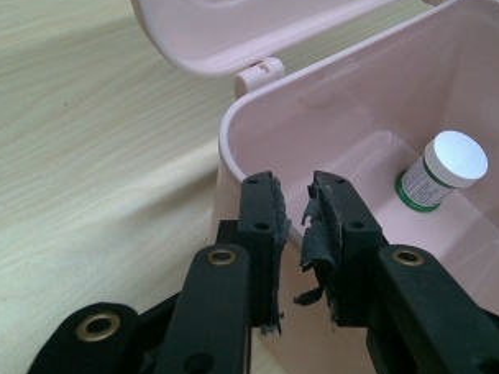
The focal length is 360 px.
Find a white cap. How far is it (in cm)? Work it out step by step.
Pixel: (455, 155)
Edge pixels: (434, 138), (476, 179)
Apparent span = √((476 - 434)² + (179 - 138)²) = 59 px
True span ≈ 3.8 cm
Distance from the camera = focal length × true span / apparent span = 360 × 3.8 / 59 = 23.2 cm
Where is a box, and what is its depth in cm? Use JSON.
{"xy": [466, 71], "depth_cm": 24.5}
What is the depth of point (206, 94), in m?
0.300
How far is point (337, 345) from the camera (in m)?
0.118
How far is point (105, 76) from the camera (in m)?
0.288
